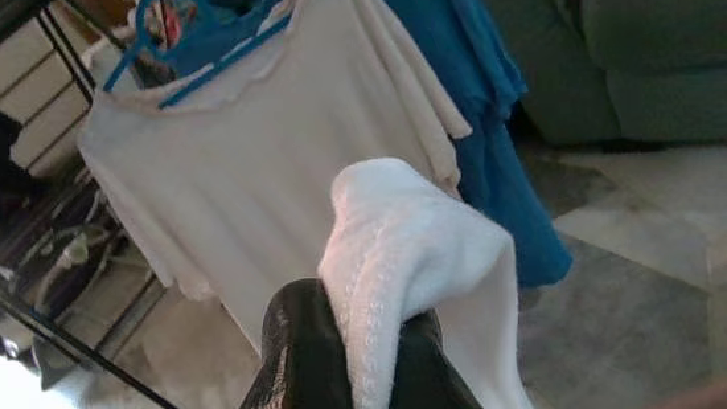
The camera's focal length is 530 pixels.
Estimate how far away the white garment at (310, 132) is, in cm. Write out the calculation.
True size ≈ 42.8 cm
Edge pixels: (140, 246), (422, 58)
Size in pixels = √((422 - 140)² + (246 - 58)²) = 339 px
Depth = focal length × true size / size in pixels = 530 × 42.8 / 339 = 66.9 cm
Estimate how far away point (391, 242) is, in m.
0.08
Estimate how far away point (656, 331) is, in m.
0.84
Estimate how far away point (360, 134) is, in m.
0.67
